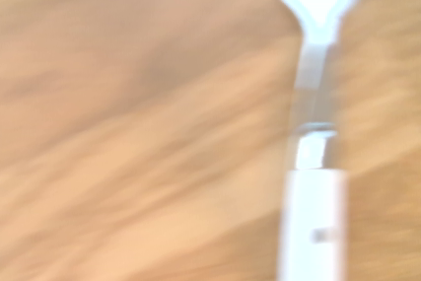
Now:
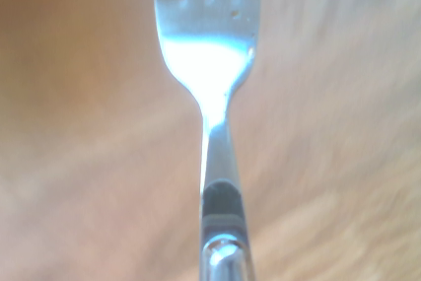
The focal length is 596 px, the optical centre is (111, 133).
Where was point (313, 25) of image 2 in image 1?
out of view
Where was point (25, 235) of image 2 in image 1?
[1, 37]
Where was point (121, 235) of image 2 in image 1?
[110, 43]
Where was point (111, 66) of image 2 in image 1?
out of view
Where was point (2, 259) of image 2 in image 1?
out of view
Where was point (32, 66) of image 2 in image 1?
out of view
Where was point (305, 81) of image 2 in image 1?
out of view
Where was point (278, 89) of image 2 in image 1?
out of view
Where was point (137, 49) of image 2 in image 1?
out of view
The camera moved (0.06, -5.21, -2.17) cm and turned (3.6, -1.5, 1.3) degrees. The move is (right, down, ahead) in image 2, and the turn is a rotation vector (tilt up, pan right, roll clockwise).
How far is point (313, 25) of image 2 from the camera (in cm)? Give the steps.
In image 1: out of view, so can't triangulate
Depth ~ 20.3 cm
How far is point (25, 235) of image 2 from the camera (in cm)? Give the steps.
In image 1: (1, 37)
Lens distortion: small
Without the rotation = (1, 37) rotated by (-3.6, 1.5, -1.3) degrees = (16, 78)
Parallax in y = 78 - 235 = -157 px
Pixels from centre = 78 - 133 = -55 px
Depth = (focal length * move down - pixels from centre * move ahead) / parallax = (596 * (-5.21) - (-55) * (-2.17)) / (-157) = (-3105.16 - 119.35) / (-157) = -3224.51 / (-157) = 20.5 cm
